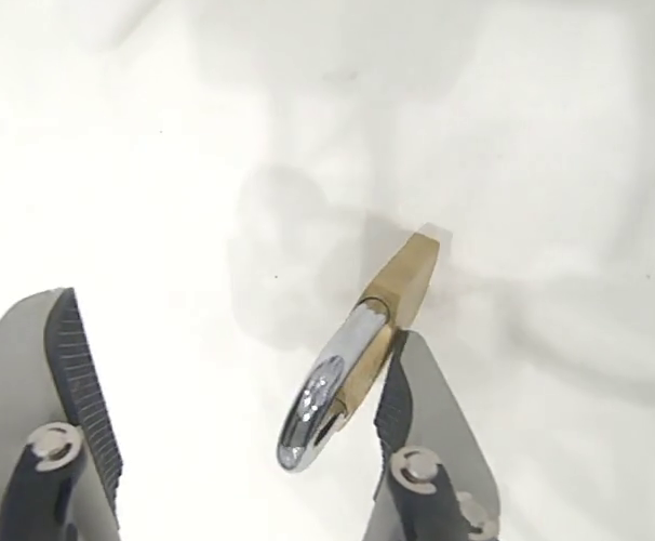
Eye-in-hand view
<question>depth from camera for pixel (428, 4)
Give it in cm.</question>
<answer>around 11.9 centimetres</answer>
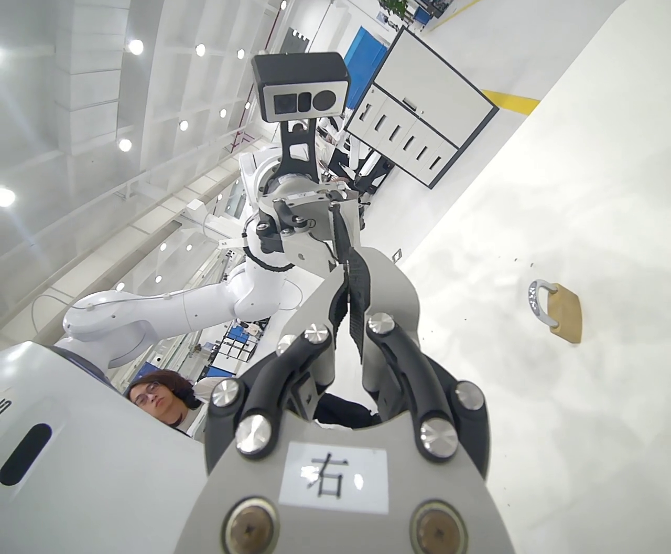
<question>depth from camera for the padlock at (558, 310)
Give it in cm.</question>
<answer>around 20.5 centimetres</answer>
